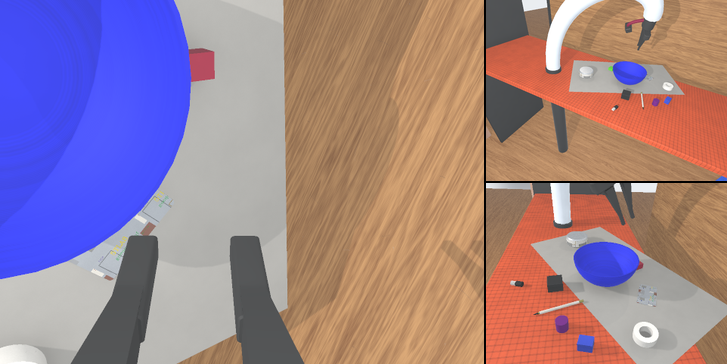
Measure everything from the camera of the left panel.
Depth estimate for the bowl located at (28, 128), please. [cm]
26.7 centimetres.
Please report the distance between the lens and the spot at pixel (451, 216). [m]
0.537 metres.
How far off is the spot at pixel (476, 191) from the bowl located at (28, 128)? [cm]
48.7 centimetres.
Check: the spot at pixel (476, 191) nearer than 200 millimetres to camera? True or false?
False.
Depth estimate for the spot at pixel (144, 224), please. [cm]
34.6 centimetres.
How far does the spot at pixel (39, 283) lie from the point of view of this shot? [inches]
12.5 inches.
